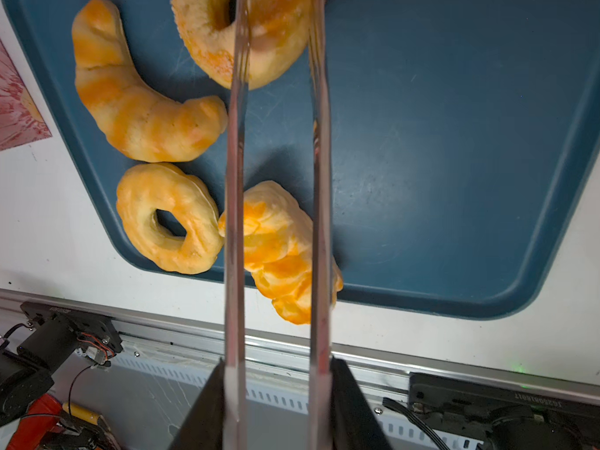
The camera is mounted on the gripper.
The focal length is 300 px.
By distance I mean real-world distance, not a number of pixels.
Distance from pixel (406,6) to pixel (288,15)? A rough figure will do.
3 inches

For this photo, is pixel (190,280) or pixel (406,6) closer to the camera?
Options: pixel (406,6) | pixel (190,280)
pixel (406,6)

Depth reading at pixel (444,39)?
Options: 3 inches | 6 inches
6 inches

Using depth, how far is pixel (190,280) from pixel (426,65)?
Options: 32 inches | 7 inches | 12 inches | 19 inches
12 inches

